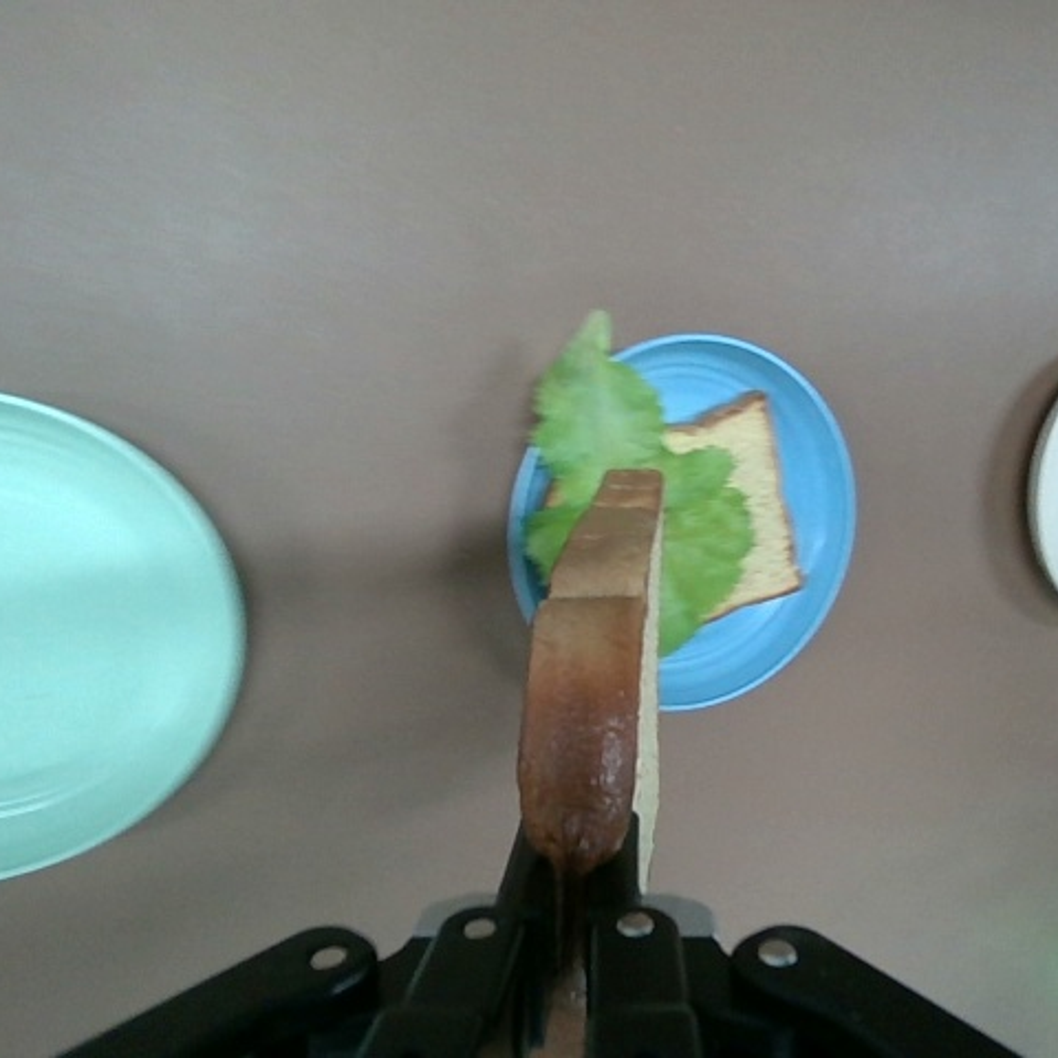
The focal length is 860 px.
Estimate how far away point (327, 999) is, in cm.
10.3
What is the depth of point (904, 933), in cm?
59.9
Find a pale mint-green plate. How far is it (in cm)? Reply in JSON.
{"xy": [82, 629], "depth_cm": 35.8}
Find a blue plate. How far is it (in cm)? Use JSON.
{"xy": [699, 373], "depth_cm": 45.2}
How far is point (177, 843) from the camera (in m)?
0.394
